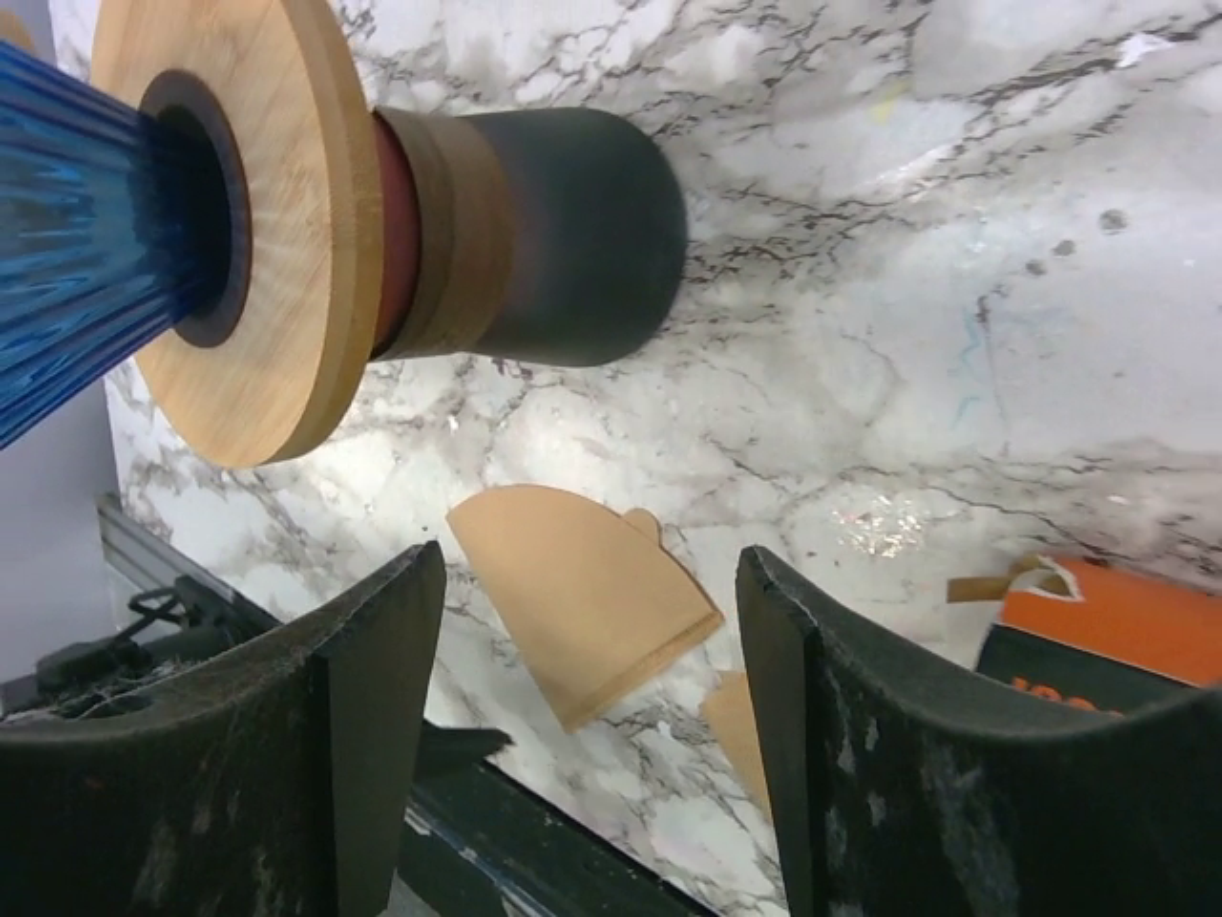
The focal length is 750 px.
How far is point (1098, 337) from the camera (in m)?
0.185
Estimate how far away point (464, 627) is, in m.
0.381
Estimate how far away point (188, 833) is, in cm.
6.1
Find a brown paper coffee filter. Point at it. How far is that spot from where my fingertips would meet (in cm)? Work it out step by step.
Where the fingertips would meet: pixel (587, 562), depth ≈ 14.9 cm
Brown paper coffee filter: pixel (600, 610), depth ≈ 31.6 cm
Forward = object depth − fingertip depth = 31.6 − 14.9 = 16.7 cm
Right of the fingertips ≈ -0.1 cm
Down from the fingertips ≈ 4.2 cm
Total distance = √(forward² + right² + down²) = √(16.7² + (-0.1)² + 4.2²) = 17.2 cm
